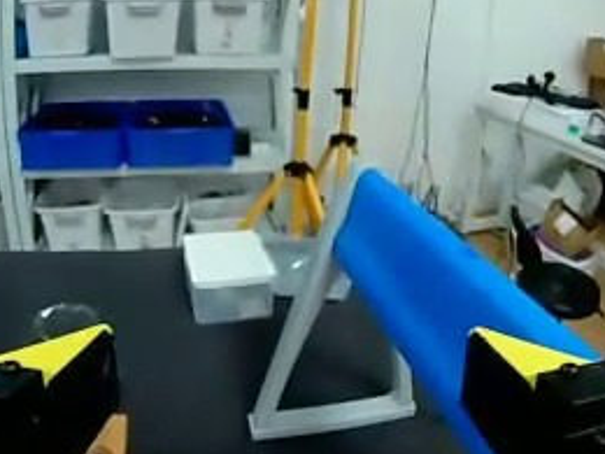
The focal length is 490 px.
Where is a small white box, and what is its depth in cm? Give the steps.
Position in the image: (229, 268)
Endpoints: (188, 281), (274, 273)
Size in the image = √((274 - 188)² + (281 - 273)²) = 86 px
True size ≈ 10.5 cm
Depth = focal length · true size / size in the image = 490 · 10.5 / 86 = 59.8 cm
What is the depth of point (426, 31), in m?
2.54
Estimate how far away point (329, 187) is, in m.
2.47
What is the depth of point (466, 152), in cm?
285.2
